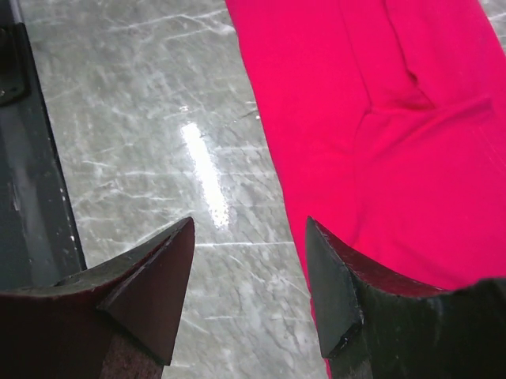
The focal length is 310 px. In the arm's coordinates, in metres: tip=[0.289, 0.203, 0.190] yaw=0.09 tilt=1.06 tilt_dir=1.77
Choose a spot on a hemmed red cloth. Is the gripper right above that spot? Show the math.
Hemmed red cloth: pixel (380, 94)
Spot straight below the gripper: (290, 235)
Offset right in the image: about 0.097 m
Offset up in the image: about 0.143 m
Image right, in the arm's axes = (cos(yaw), sin(yaw)) = (cos(0.09), sin(0.09)) = (0.996, 0.090)
Image up, in the arm's axes = (-sin(yaw), cos(yaw)) = (-0.090, 0.996)
Move = offset right * image right + offset up * image up = 0.097 * (0.996, 0.090) + 0.143 * (-0.090, 0.996) = (0.084, 0.151) m
Target = tip + move = (0.289, 0.203) + (0.084, 0.151) = (0.373, 0.354) m
Distance to move = sqrt(0.084^2 + 0.151^2) = 0.173 m
Lined up (within 0.02 m)? 0.173 >= 0.02, so no
